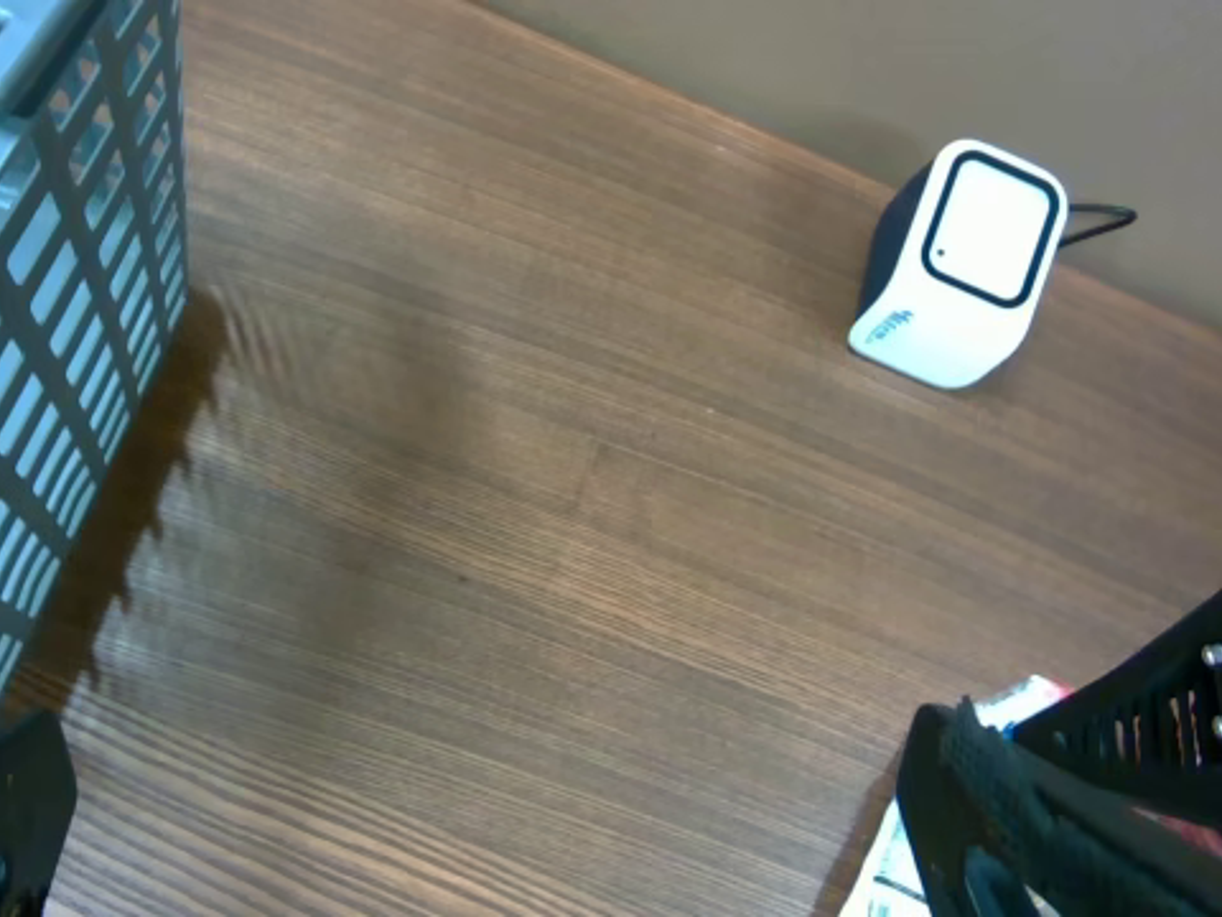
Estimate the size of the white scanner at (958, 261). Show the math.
Actual span ≈ 14.2 cm
Edge pixels: (918, 377), (998, 148)
Span in pixels = √((998 − 918)² + (377 − 148)²) = 243 px
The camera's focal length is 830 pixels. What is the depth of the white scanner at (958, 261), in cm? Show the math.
Depth = focal length × actual span ÷ span in pixels = 830 × 14.2 ÷ 243 = 48.5 cm
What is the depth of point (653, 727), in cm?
42.6
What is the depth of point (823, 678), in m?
0.452
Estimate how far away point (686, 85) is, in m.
0.588
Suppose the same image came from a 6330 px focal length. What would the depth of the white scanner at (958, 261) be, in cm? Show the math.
Depth = focal length × actual span ÷ span in pixels = 6330 × 14.2 ÷ 243 = 369.9 cm
